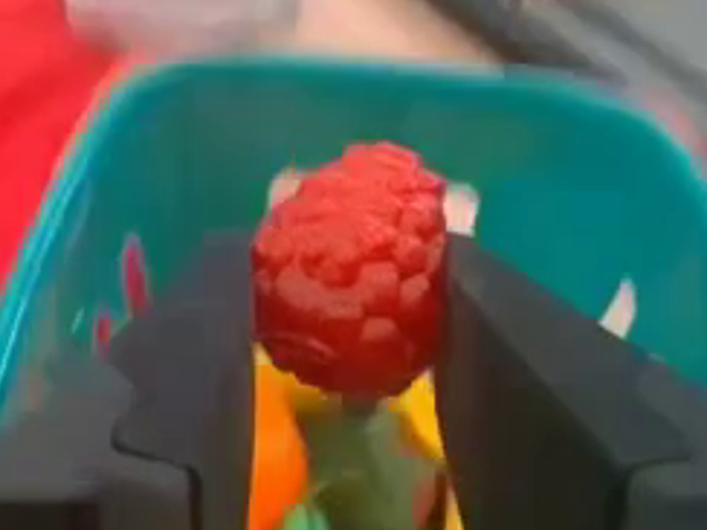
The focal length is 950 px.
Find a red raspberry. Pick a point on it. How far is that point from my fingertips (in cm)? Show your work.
Where the fingertips would meet: at (339, 300), depth ~ 10.9 cm
Red raspberry: at (354, 233), depth ~ 9.9 cm
Ahead = object depth - fingertip depth = 9.9 - 10.9 = -1.0 cm
Right of the fingertips ~ 0.1 cm
Down from the fingertips ~ -0.9 cm
Total distance = sqrt(ahead**2 + right**2 + down**2) = sqrt((-1.0)**2 + 0.1**2 + (-0.9)**2) = 1.3 cm
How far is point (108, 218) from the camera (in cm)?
25.0
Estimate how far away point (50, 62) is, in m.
0.429
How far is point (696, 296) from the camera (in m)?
0.225
